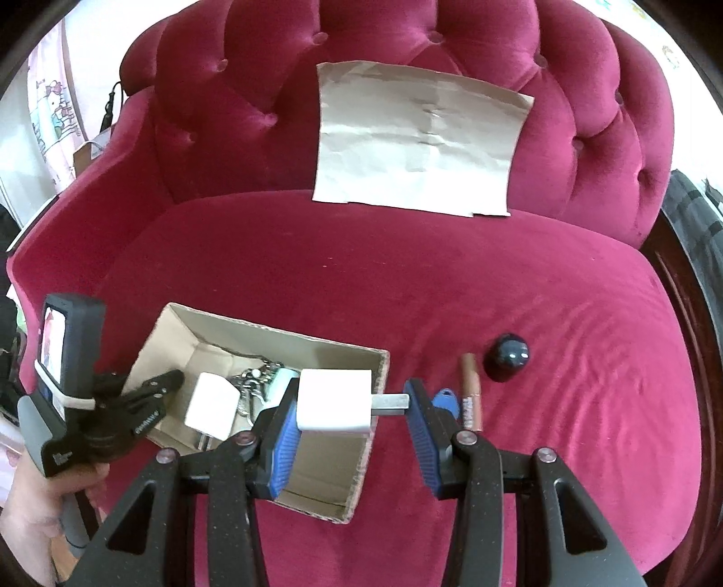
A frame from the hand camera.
Q: How far is the point at <451, 471> to the point at <356, 162>, in cm? Digits only.
A: 42.5
Q: What's the distance to the point at <356, 162> from the camera position, in cm? Digits only.
A: 38.7
Q: Is the point at <526, 289> further away from the camera than the point at <383, 489>? Yes or no?
A: Yes
Q: which one closer to camera, the point at <483, 286> or the point at <325, 441>?
A: point at <325, 441>
Q: Checking: how far is the point at <451, 471> from my camera right now, in cm? Digits only.
A: 6.5
Q: Is the point at <430, 367> in excess of 50 centimetres from the lens? Yes or no?
A: No
Q: Compute the norm of the vector from the point at <430, 367> to the point at <325, 441>. I need it in cm. Digits only.
A: 11.6
